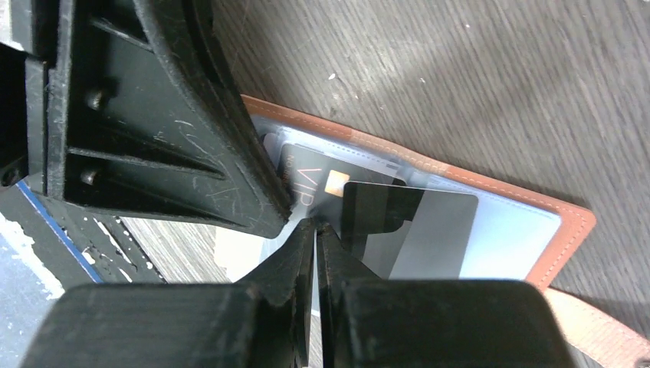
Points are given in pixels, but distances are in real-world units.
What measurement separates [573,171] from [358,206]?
0.083m

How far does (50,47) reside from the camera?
0.083 m

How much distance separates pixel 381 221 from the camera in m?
0.142

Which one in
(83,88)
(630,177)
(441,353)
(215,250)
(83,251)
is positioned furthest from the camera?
(83,251)

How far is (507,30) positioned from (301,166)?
0.295 ft

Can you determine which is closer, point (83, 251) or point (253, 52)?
point (253, 52)

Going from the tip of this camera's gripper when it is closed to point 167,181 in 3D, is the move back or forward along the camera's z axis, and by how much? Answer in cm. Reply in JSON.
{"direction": "back", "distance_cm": 2.7}

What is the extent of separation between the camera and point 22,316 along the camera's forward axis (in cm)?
31.0

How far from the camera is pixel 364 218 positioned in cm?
14.3

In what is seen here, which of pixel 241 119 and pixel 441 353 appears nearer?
pixel 441 353

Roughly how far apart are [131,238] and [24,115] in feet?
0.451

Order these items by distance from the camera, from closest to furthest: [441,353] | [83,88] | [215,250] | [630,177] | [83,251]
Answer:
[441,353]
[83,88]
[630,177]
[215,250]
[83,251]

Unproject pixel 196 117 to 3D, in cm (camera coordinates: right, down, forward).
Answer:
(-4.1, -2.3, 10.8)

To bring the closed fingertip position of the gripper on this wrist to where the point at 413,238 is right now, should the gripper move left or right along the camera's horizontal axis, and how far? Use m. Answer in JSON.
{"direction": "right", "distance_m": 0.043}

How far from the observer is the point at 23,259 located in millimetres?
269

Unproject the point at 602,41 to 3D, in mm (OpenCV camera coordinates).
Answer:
(92, -48, 108)

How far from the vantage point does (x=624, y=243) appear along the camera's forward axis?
0.425ft

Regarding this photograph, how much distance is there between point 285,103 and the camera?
0.150 m

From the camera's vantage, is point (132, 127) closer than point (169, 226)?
Yes

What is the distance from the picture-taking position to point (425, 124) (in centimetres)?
13.5

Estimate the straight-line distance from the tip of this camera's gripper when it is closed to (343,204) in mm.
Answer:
18

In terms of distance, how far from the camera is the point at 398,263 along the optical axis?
150 mm

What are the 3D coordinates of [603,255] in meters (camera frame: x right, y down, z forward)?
(0.115, 0.028, 0.134)

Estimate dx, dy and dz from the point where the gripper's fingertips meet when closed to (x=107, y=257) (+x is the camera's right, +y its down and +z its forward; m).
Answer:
(-0.151, 0.032, 0.088)

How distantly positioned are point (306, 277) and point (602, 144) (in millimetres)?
117

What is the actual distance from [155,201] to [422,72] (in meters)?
0.114

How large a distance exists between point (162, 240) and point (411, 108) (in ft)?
0.568
